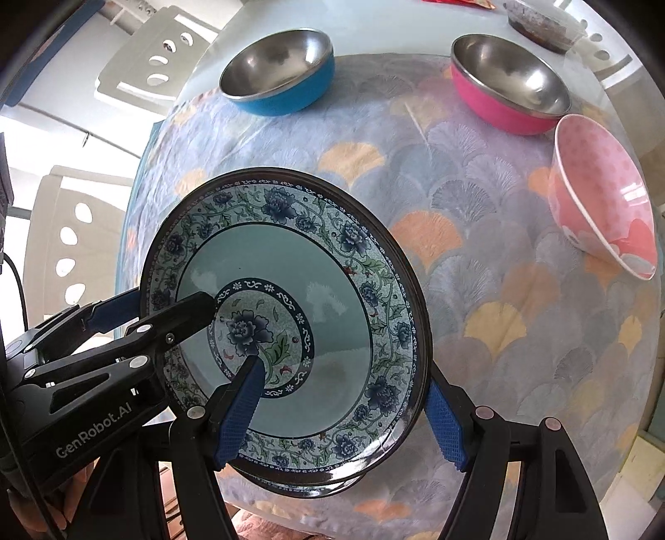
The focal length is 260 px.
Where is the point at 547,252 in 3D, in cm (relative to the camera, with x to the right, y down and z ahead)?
(20.5, -4.0, 18.4)

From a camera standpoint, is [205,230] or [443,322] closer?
[205,230]

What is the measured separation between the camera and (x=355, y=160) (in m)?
0.231

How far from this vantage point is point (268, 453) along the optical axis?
13.7 centimetres

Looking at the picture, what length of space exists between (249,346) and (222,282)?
0.135 ft

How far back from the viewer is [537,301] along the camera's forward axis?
0.186m

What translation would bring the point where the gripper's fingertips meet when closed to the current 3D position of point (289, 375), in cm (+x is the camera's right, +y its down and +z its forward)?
(-2.7, 1.1, 1.4)

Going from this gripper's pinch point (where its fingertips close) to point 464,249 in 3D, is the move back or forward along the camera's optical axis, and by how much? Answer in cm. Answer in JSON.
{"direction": "forward", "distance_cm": 7.7}

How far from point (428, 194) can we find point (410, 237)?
0.047 m

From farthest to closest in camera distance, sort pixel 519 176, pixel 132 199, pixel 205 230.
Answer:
pixel 132 199
pixel 519 176
pixel 205 230

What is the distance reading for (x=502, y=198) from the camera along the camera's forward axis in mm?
196

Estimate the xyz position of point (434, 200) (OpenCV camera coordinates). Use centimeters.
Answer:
(9.2, -8.5, 21.3)

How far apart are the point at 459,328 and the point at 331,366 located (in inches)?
5.18

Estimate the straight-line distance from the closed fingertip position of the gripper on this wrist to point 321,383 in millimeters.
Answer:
18

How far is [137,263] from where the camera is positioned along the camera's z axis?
12.04 inches

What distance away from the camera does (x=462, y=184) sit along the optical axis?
206mm

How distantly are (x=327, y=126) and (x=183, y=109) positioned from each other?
11.70 inches

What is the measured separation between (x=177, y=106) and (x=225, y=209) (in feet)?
1.381

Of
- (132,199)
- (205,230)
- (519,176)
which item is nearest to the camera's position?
(205,230)

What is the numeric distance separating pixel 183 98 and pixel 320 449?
0.564 meters

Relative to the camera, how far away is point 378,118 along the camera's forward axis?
0.745ft

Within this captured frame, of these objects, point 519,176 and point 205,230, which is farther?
point 519,176

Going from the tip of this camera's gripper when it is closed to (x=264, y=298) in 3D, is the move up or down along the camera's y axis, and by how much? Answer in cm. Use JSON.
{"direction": "up", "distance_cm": 3.4}

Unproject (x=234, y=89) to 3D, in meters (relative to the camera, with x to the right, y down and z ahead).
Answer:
(-0.123, -0.251, 0.225)

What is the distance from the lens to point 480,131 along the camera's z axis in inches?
7.88

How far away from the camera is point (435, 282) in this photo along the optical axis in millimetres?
212
